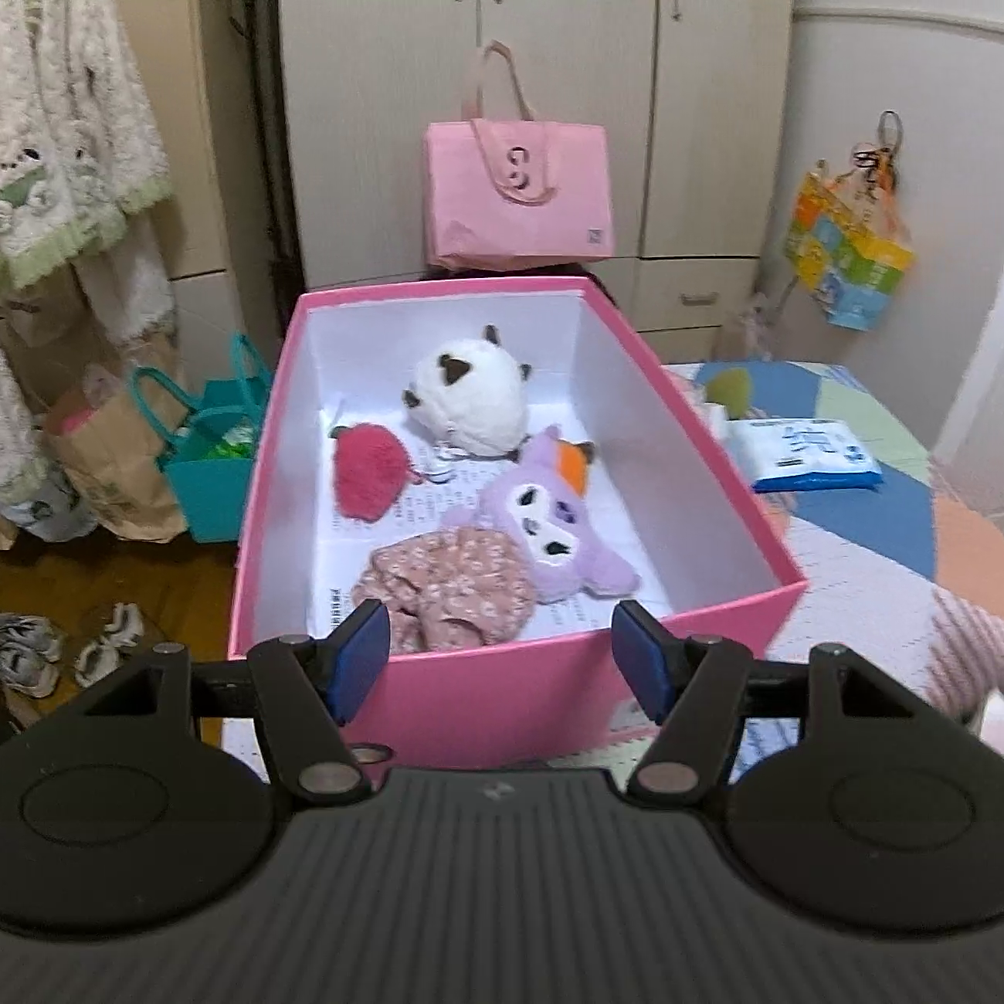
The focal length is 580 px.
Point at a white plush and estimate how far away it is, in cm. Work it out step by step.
Location: (469, 398)
Opposite edges: (433, 436), (516, 361)
Span in the image = √((516 - 433)² + (436 - 361)²) = 112 px
Actual span ≈ 7.4 cm
Depth = focal length × actual span / span in the image = 580 × 7.4 / 112 = 38.3 cm
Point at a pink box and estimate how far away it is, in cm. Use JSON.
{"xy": [666, 496], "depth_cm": 30.0}
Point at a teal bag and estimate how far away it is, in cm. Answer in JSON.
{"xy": [211, 486], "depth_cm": 88.3}
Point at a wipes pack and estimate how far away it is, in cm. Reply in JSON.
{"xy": [781, 455], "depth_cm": 38.4}
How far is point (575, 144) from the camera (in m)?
0.88
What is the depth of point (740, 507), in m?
0.23
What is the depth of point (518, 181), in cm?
88.6
